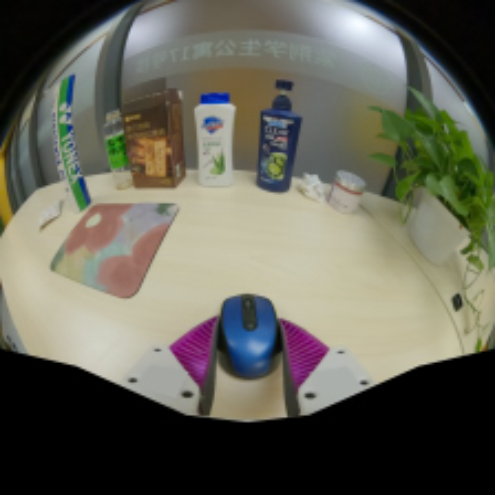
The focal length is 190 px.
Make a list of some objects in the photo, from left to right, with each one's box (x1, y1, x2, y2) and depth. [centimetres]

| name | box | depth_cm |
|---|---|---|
| floral mouse pad | [51, 203, 179, 298] | 25.9 |
| clear green-label bottle | [104, 110, 133, 190] | 29.6 |
| brown box | [124, 88, 186, 188] | 28.8 |
| white bottle | [194, 93, 236, 188] | 29.2 |
| dark blue pump bottle | [256, 80, 303, 192] | 29.5 |
| crumpled white tissue | [298, 175, 325, 201] | 38.3 |
| white jar | [327, 170, 367, 214] | 33.7 |

